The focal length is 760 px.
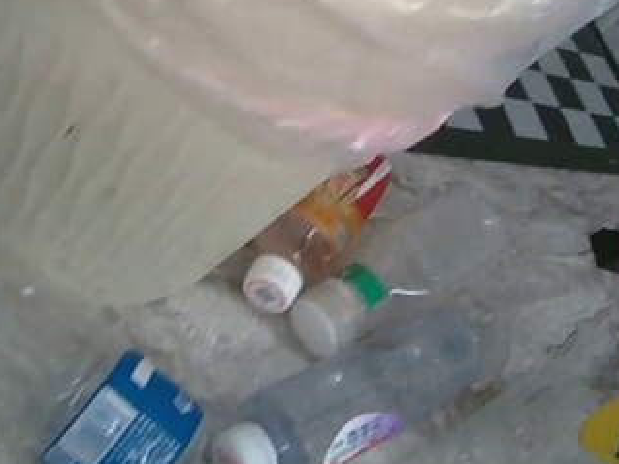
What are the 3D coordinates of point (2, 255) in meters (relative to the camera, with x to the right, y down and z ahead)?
(-0.149, 0.011, 0.366)

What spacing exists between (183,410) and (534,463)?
0.28m

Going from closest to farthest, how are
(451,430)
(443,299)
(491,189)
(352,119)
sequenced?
(352,119) < (451,430) < (443,299) < (491,189)

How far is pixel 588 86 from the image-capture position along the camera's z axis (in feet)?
2.43

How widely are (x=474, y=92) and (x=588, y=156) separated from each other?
0.49 metres

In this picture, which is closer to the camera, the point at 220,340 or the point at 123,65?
the point at 123,65

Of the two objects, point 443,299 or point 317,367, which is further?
point 443,299

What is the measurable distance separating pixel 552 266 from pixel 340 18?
19.14 inches

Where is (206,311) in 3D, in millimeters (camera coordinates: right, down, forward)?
(-60, 45, 449)

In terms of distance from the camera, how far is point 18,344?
0.38 metres

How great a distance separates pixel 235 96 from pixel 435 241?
0.932 ft

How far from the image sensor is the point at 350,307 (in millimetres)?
454

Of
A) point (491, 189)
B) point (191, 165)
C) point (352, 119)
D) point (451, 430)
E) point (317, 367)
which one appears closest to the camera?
point (352, 119)

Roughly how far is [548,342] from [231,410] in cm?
27.5

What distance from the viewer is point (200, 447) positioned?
360 millimetres

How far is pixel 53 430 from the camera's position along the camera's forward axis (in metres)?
0.37

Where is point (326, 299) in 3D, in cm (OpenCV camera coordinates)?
(1.0, 3.8, 45.2)

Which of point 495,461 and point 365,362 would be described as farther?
point 495,461

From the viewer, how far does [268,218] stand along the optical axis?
0.38m

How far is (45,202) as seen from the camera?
31.8cm

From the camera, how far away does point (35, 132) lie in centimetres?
28.2

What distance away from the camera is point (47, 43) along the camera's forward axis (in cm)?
24.1

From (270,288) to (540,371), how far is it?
244mm
